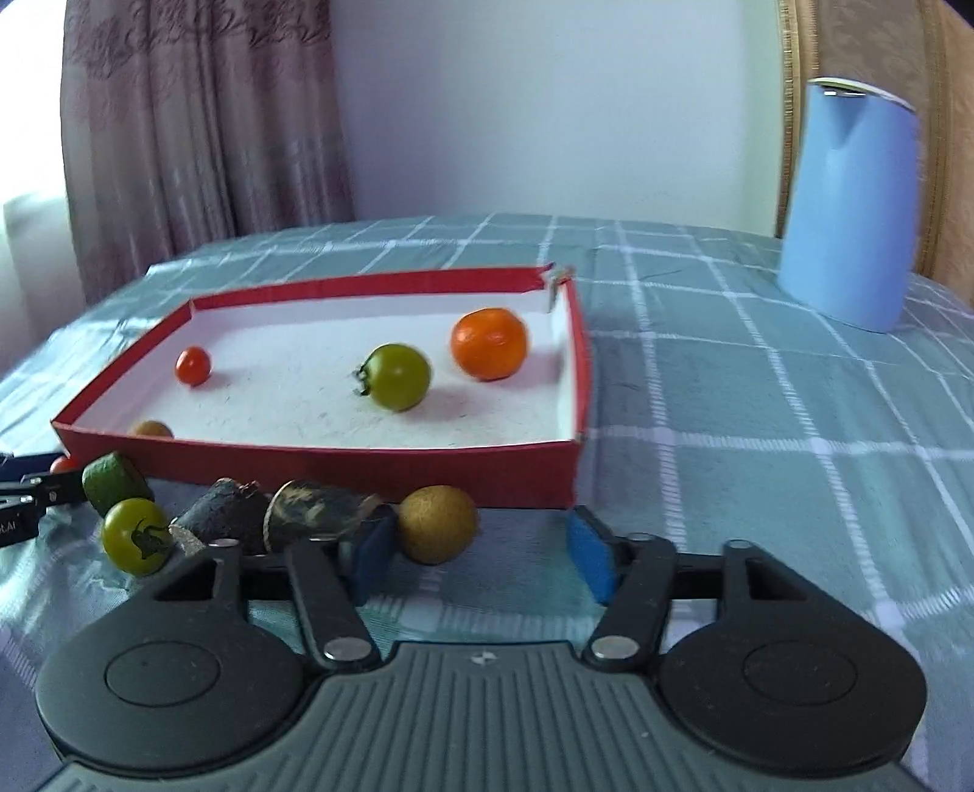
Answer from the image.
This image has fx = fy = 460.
<question>In Hebrew reading order, which of the pale blue kettle or the orange near (488,342) would be read last?</question>
<answer>the orange</answer>
<question>Switching sharp focus from the orange near (488,342) to the small yellow-brown fruit near (437,518), should the focus distance move farther or nearer?</question>
<answer>nearer</answer>
<question>Poking the pale blue kettle so it drifts away from the orange near (488,342): right or left side, as the camera sees it?</question>
<answer>left</answer>
<question>First claim: the small yellow-brown fruit near (437,518) is closer to the camera than the green tomato near (394,375). Second claim: the green tomato near (394,375) is closer to the camera than the small yellow-brown fruit near (437,518). Which should be accepted, the second claim or the first claim?</question>
<answer>the first claim</answer>
